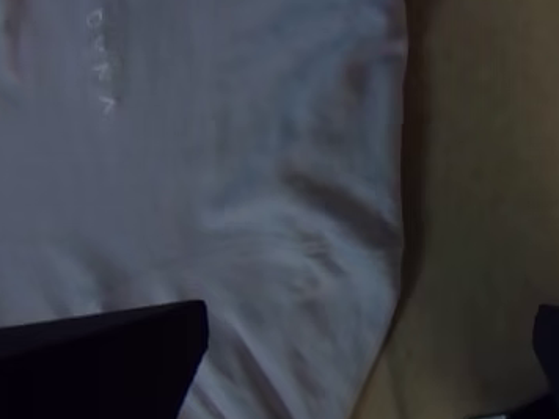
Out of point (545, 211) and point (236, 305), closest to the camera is point (545, 211).
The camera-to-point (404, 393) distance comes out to 261 mm.
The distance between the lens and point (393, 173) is 243 mm.
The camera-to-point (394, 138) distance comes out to 241 mm.
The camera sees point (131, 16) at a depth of 263 mm.
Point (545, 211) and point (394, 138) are 79 mm apart.
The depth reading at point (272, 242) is 262 mm.
